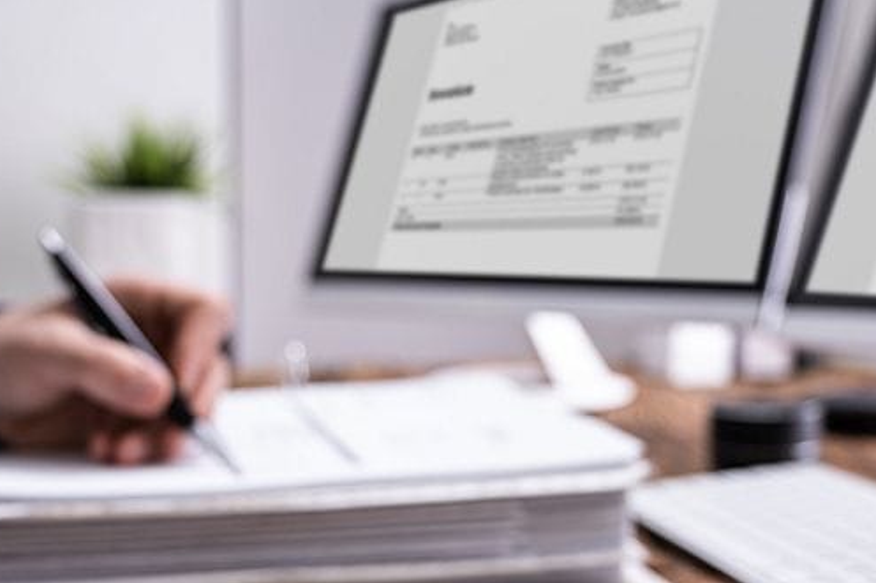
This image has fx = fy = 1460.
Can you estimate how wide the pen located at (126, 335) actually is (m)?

Just about 0.009 meters.

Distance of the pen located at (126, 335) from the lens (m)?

Roughly 0.572 meters.

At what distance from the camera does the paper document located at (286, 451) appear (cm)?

It's 52.4 centimeters away.

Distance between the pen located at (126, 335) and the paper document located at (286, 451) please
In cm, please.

My estimate is 9.2 centimeters.

